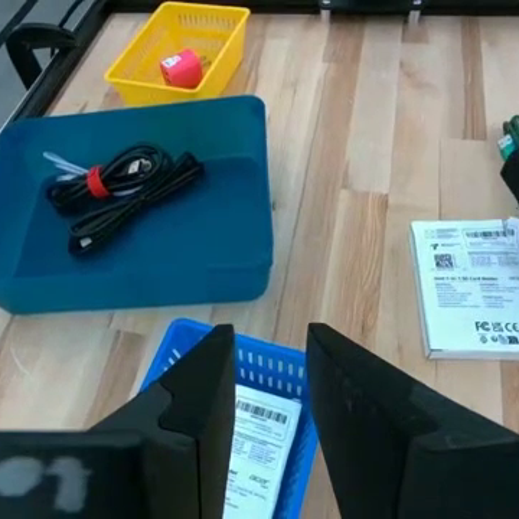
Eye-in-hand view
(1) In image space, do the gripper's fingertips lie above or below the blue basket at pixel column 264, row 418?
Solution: Above.
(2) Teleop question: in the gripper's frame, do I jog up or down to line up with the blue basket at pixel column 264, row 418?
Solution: Down.
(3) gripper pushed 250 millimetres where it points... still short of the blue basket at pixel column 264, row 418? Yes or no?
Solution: No.
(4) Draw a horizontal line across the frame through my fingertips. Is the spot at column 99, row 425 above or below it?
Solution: Below.
